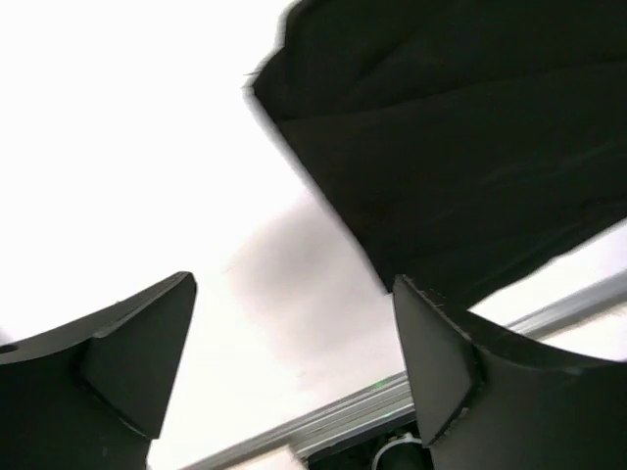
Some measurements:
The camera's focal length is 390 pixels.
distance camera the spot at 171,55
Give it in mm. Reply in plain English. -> It's about 269 millimeters away.
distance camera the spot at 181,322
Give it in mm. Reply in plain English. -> It's about 138 millimeters away.
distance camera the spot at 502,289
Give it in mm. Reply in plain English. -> It's about 337 millimeters away.
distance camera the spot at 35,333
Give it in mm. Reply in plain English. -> It's about 357 millimeters away.
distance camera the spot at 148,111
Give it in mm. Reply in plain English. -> It's about 283 millimeters away.
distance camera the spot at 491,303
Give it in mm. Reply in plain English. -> It's about 342 millimeters away.
